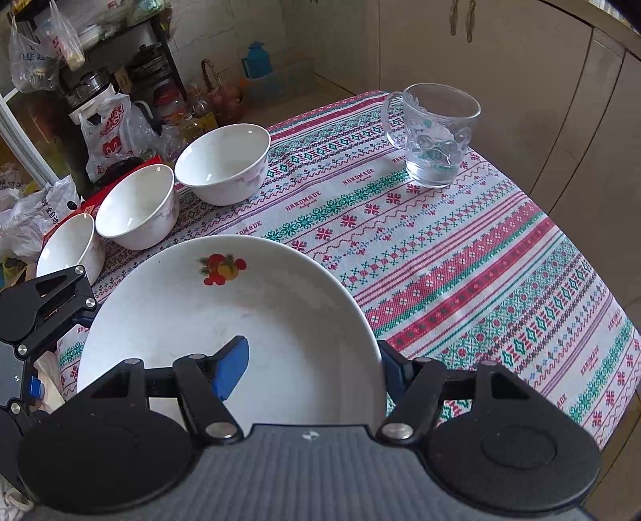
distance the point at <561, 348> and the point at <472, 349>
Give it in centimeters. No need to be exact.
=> Close to 10 cm.
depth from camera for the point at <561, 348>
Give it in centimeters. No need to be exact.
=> 19 cm, roughly.
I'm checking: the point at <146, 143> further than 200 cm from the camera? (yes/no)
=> no
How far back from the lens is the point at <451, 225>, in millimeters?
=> About 269 mm from the camera.
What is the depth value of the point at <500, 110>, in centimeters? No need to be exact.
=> 62 cm.
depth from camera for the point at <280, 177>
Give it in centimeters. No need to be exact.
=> The depth is 34 cm.
